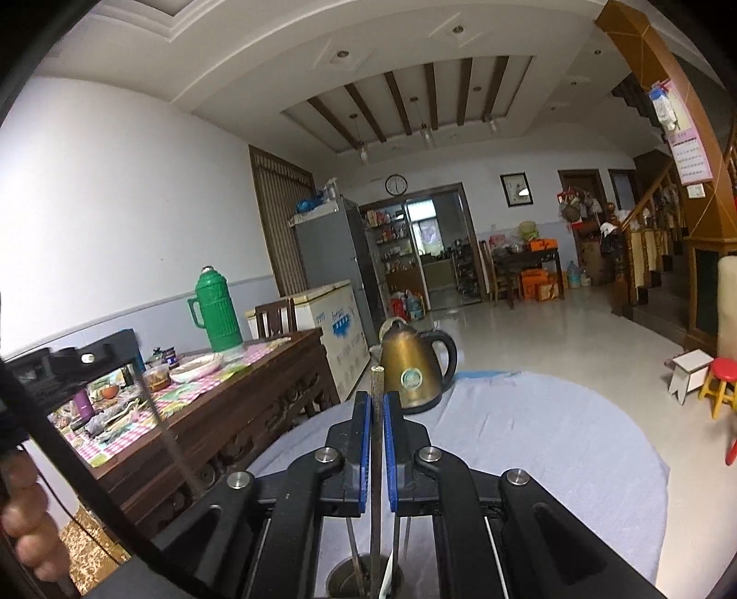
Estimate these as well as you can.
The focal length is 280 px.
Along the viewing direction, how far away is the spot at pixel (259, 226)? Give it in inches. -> 96.3 in
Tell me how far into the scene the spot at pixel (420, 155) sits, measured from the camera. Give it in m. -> 4.061 m
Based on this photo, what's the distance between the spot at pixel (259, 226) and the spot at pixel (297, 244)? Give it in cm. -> 67.4 cm
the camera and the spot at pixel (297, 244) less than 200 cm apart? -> nope
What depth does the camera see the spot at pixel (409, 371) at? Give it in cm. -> 67.0 cm
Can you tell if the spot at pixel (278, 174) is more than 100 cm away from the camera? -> yep
